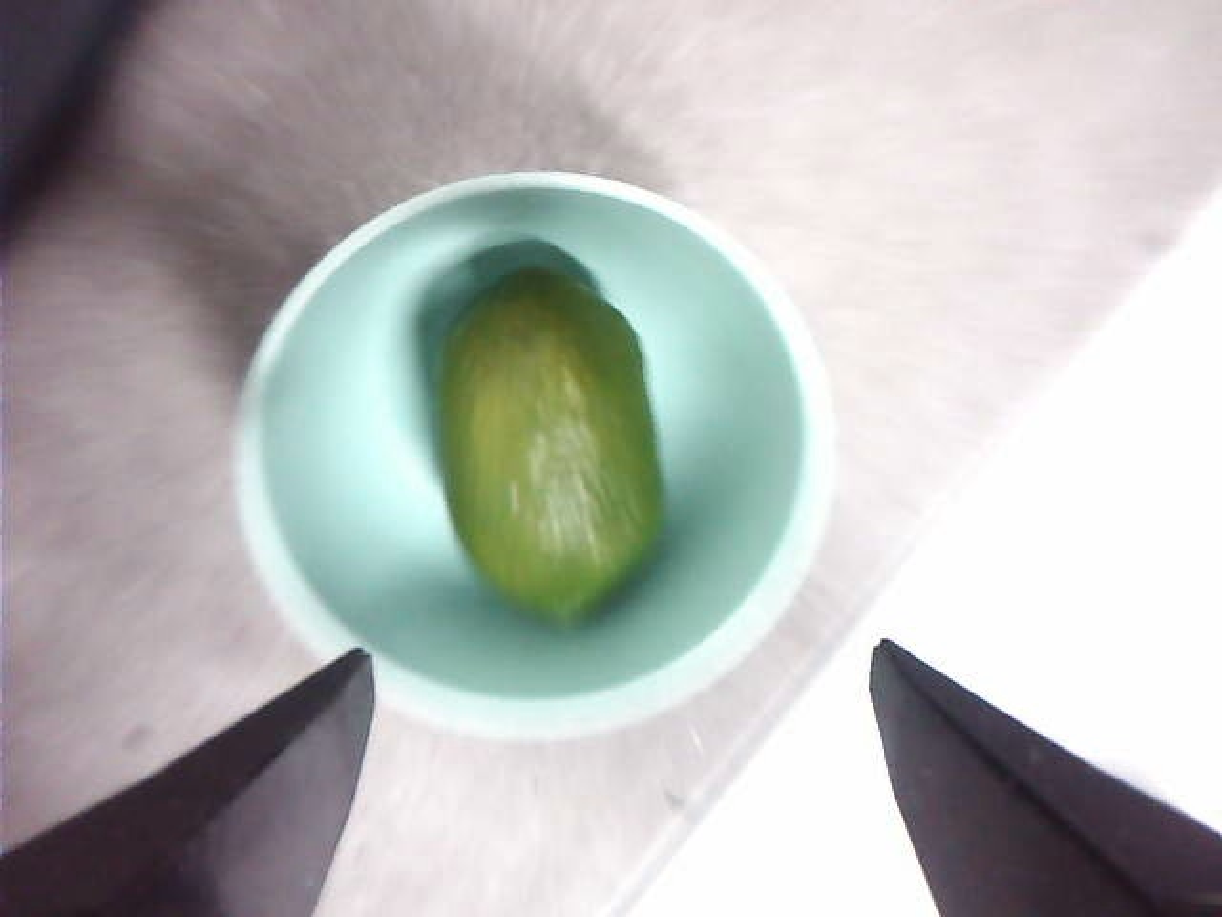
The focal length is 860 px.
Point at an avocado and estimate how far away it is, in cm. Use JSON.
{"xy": [550, 446], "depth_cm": 18.4}
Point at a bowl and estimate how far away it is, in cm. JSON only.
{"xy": [316, 480], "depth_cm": 19.6}
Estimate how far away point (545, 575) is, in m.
0.194
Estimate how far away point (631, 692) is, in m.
0.202
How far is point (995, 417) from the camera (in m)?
0.255
